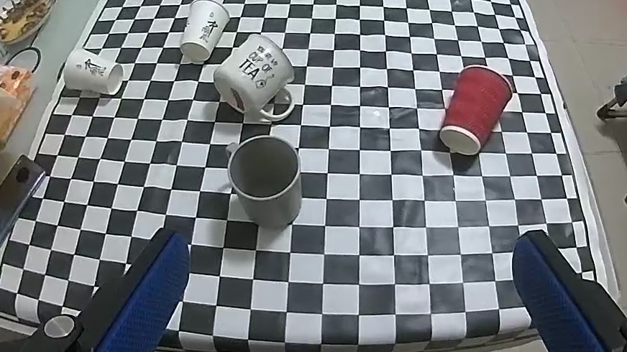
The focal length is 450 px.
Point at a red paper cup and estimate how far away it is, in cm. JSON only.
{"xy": [473, 108], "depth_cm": 61.3}
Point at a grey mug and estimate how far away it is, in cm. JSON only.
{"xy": [267, 180], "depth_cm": 55.7}
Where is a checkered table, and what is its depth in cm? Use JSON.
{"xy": [425, 242], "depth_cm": 56.3}
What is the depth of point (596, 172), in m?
1.488
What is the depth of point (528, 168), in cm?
63.5
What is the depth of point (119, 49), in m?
0.746
